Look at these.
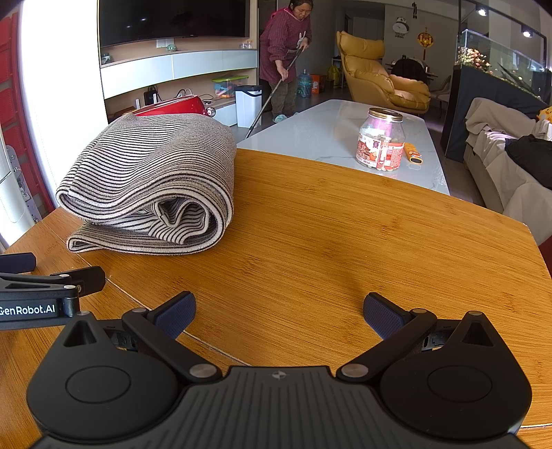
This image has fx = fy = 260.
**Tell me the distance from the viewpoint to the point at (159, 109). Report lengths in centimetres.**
57.4cm.

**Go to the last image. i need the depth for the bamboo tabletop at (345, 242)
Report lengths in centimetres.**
20.3cm.

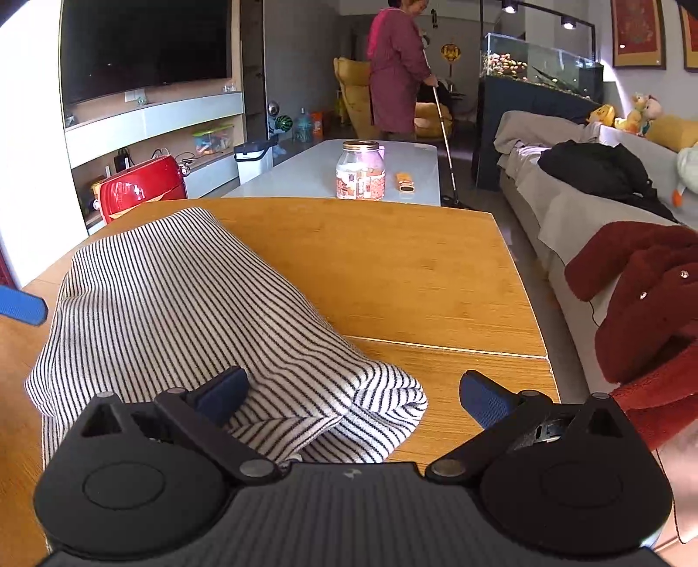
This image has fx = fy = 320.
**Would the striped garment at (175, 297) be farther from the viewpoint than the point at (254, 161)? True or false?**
False.

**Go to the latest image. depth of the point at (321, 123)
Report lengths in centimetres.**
429.1cm.

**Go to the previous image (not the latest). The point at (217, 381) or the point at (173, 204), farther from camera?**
The point at (173, 204).

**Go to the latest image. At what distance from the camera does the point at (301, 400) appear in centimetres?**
13.2cm.

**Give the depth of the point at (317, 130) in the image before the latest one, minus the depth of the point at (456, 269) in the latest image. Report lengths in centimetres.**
56.2cm.

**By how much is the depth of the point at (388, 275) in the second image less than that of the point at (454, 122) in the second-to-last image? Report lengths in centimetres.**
138.8cm.

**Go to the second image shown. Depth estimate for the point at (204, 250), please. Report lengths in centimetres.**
21.9cm.

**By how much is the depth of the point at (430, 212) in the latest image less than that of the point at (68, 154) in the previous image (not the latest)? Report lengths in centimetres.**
62.9cm.

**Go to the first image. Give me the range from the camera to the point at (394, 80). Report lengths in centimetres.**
184.5cm.

